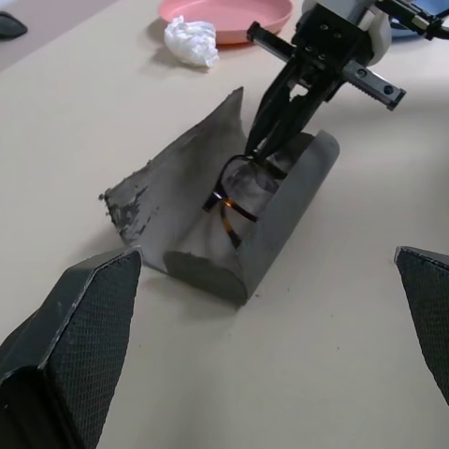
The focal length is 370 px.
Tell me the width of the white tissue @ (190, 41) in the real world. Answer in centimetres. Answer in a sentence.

The real width of the white tissue @ (190, 41) is roughly 6.1 cm.

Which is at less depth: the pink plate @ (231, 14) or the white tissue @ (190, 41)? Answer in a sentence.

In the comparison between the pink plate @ (231, 14) and the white tissue @ (190, 41), the closer to the camera is the white tissue.

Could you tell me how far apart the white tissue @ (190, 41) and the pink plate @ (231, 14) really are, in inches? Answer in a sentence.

Taking depth into account, the white tissue @ (190, 41) and the pink plate @ (231, 14) are 6.9 in apart.

